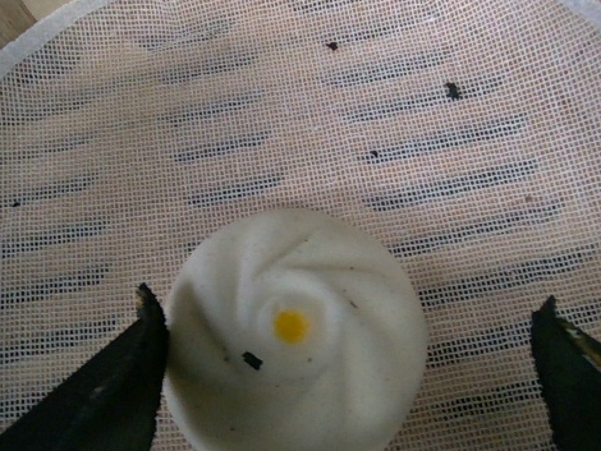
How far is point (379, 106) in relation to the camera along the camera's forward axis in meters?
0.145

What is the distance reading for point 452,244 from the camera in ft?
0.430

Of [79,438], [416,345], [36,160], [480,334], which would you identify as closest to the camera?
[79,438]

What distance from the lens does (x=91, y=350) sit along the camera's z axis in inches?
4.81

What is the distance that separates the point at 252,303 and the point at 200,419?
0.022 m

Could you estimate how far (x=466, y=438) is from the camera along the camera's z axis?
0.368 feet

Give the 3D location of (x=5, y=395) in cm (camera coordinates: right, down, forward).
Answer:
(-6.9, 4.0, 11.9)

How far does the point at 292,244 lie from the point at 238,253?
0.010 m

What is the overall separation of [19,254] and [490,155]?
12.8 cm

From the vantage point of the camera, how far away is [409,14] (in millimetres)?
150

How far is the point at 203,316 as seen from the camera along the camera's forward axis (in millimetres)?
94

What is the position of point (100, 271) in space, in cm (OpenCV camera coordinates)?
(-5.1, 1.2, 13.0)

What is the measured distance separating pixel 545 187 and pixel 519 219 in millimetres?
11

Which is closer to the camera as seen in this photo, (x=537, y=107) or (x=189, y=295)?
(x=189, y=295)

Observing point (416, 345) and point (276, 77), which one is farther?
point (276, 77)

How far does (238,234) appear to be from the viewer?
0.322 feet

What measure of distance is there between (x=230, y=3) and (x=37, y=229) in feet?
0.283

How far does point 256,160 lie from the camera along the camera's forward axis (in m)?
0.143

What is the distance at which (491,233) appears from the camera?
13.1cm

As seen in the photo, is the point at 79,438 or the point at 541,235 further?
the point at 541,235

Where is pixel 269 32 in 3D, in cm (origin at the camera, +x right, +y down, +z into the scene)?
(-1.0, -5.9, 15.4)

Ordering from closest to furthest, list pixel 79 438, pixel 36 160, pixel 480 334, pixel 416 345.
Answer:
1. pixel 79 438
2. pixel 416 345
3. pixel 480 334
4. pixel 36 160

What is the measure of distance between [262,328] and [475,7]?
109mm
